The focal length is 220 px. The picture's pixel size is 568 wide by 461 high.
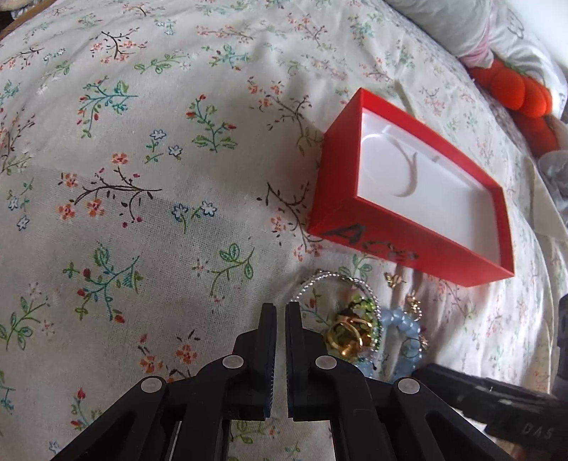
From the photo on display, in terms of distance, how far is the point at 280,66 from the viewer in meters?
0.205

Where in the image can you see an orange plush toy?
(511, 92)

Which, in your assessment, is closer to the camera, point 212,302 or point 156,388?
point 156,388

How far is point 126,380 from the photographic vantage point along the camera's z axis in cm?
9.7

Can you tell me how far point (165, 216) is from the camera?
129mm

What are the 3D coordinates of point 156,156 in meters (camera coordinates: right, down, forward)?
(-0.076, -0.049, 0.136)

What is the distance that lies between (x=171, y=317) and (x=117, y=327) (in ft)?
0.097

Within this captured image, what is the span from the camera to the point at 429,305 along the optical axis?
0.188 m

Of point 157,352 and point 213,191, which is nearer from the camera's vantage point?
point 157,352

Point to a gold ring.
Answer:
(346, 336)

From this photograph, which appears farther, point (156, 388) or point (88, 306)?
point (88, 306)

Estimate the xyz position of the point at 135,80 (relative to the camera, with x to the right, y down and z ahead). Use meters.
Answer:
(-0.110, -0.116, 0.142)

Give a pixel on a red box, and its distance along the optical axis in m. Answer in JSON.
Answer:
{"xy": [333, 198], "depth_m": 0.143}

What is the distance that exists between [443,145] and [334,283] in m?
0.143

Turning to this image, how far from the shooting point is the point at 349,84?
0.241 m

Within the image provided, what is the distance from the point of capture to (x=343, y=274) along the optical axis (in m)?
0.168

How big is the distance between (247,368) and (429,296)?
0.177 metres

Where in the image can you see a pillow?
[461, 28]

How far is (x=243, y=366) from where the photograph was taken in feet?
0.237

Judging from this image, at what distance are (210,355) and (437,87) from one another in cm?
47.0

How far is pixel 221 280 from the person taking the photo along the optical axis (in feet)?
0.446
